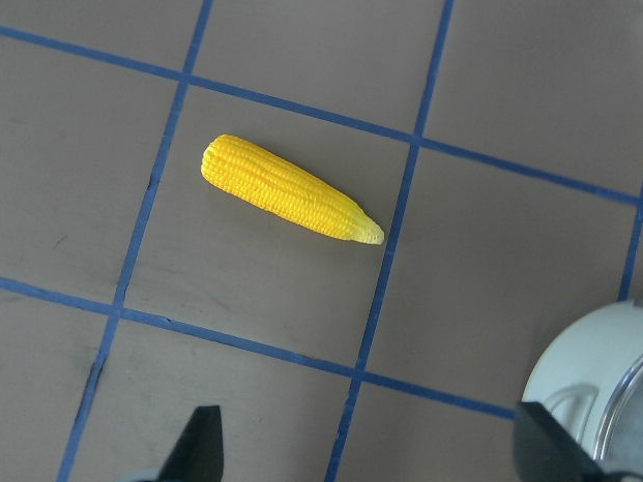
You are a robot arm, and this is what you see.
Input: What's the range from the camera to the surface at (473,41), in cm? Digits only.
Output: 49.5
Input: The surface at (358,322) and the surface at (216,434): which is further from the camera?
Output: surface at (358,322)
Input: Tell me how far into the scene the surface at (528,102) sits, measured from the camera. Measure in cm. Digits only.
Output: 49.1
